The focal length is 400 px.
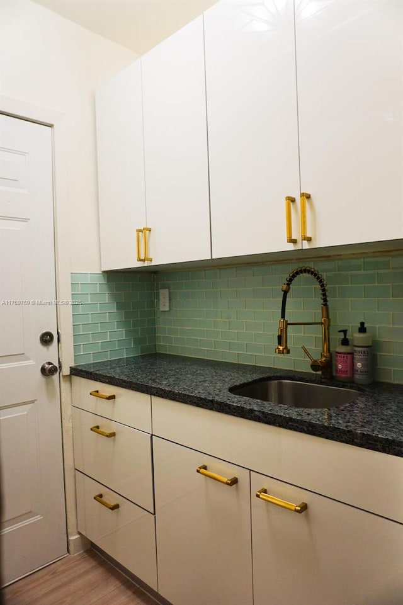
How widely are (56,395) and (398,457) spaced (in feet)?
5.27

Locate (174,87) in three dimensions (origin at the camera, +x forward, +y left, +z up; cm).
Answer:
(171, 11, 92)

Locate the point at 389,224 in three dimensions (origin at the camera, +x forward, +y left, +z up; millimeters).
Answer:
(1114, -520, 216)

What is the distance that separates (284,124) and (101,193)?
3.73 ft

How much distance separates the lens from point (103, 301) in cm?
221

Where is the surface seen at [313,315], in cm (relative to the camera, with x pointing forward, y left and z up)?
(170, -47, -6)

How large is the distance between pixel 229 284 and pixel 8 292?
1.04 m

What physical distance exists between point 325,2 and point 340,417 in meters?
1.21

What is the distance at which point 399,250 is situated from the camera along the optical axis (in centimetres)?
143

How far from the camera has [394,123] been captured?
42.9 inches

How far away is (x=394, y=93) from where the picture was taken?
109 cm

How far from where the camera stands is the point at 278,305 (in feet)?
5.98

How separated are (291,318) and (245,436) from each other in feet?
2.24

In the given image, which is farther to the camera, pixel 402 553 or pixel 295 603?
pixel 295 603

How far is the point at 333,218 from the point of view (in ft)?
4.05

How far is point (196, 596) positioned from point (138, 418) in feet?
2.16

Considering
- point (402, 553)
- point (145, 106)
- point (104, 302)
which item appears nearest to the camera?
point (402, 553)

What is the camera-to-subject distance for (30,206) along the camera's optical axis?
1.92 m

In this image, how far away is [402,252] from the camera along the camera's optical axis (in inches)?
56.2

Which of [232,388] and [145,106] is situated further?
[145,106]

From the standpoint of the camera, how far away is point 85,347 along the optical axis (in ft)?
6.95

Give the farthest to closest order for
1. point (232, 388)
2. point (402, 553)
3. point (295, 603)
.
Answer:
point (232, 388), point (295, 603), point (402, 553)

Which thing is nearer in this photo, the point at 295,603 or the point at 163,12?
the point at 295,603
